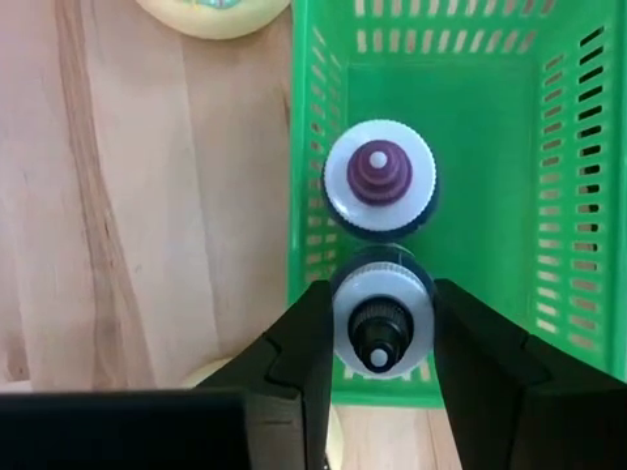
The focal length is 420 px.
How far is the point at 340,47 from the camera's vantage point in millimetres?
179

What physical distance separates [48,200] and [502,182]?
21.1cm

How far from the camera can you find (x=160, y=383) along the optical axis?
0.204 m

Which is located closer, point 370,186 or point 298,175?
point 370,186

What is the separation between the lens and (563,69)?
0.168 m

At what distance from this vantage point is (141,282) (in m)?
0.204

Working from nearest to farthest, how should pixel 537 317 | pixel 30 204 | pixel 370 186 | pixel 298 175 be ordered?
pixel 370 186, pixel 298 175, pixel 537 317, pixel 30 204

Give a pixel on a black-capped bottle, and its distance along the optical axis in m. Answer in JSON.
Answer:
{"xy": [382, 324], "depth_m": 0.090}

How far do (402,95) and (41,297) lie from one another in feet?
0.630

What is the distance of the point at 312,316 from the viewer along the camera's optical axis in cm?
8.2

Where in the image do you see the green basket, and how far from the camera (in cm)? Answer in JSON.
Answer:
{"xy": [588, 235], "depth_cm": 15.3}

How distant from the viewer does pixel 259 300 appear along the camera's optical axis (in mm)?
201

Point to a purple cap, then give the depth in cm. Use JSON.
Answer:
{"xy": [379, 176], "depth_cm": 10.3}

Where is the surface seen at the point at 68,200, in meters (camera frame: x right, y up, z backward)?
(-0.112, 0.016, -0.204)

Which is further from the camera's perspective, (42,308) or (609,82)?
(42,308)

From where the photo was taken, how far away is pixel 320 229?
6.25 inches

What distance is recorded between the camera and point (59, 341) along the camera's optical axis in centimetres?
20.6

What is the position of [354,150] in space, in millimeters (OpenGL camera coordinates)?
(11, 22, -109)

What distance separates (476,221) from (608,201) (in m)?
0.060

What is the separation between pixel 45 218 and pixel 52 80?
6.4 centimetres
